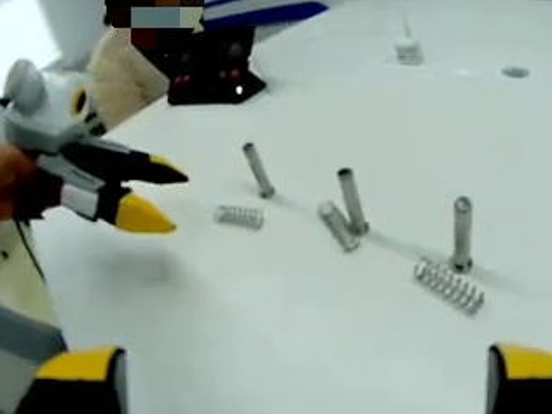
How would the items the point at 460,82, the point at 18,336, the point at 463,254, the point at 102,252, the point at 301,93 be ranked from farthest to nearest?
the point at 301,93, the point at 460,82, the point at 102,252, the point at 18,336, the point at 463,254

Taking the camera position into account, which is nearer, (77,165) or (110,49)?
(77,165)

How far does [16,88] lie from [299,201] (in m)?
0.272

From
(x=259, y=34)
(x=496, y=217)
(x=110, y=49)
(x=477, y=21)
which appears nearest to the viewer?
(x=496, y=217)

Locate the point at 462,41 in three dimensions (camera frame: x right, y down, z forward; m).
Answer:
(0.326, -0.292, 0.541)

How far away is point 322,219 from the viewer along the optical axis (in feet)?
1.027

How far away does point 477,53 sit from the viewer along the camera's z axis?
48.4cm

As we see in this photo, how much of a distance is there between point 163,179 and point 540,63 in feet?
1.743

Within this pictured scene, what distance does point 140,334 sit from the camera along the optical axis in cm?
27.6

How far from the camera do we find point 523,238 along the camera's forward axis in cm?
22.2

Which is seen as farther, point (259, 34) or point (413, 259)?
point (259, 34)

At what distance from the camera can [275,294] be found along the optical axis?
267 mm

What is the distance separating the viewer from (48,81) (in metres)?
0.249

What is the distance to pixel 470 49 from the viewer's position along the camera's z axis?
0.502 m

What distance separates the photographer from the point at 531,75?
1.267 feet

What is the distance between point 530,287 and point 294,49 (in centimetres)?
71.3

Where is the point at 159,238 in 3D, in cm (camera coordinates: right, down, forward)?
(-12.2, 3.4, 37.1)

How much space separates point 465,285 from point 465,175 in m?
0.125

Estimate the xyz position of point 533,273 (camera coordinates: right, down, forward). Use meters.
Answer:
(0.170, 0.048, 0.199)

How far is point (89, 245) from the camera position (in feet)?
1.340

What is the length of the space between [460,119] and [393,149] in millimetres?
91

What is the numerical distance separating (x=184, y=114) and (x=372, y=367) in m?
0.570

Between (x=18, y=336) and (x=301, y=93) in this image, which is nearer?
(x=18, y=336)
